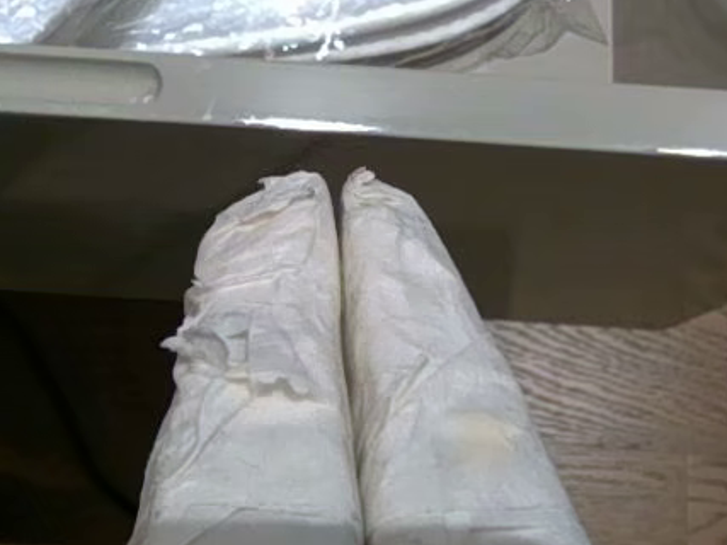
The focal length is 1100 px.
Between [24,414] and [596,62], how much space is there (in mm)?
520

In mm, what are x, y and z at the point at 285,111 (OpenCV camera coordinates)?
(-20, -40, 269)

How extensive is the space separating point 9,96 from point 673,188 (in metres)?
0.176

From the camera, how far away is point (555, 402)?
0.865 metres

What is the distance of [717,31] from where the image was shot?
0.399m

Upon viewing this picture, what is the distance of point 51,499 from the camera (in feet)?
2.633

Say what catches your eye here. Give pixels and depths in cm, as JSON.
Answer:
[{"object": "drawer", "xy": [504, 121], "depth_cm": 27.7}]

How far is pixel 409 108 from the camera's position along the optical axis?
27.4 cm

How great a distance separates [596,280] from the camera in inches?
15.33

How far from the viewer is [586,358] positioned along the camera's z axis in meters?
0.878

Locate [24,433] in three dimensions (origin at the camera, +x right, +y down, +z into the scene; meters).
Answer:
(-0.261, 0.124, 0.812)

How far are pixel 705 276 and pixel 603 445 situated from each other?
1.643 ft

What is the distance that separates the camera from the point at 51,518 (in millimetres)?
800

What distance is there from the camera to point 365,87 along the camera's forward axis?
27.3 cm
